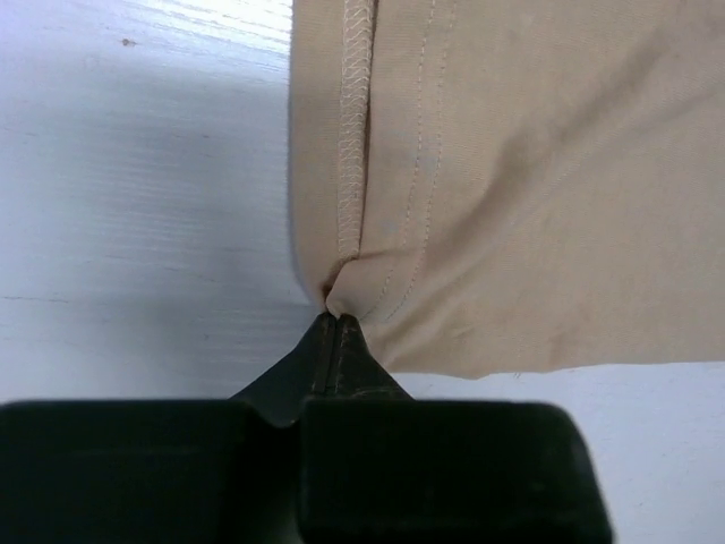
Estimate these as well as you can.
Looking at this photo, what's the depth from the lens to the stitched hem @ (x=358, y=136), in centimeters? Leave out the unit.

13.0

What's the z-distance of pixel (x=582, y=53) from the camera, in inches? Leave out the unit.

5.3

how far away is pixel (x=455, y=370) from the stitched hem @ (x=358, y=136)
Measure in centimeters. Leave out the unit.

9.7

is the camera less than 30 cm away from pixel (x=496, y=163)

Yes

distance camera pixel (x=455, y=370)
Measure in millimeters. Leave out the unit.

173

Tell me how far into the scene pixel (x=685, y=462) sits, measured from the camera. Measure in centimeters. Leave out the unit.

23.3

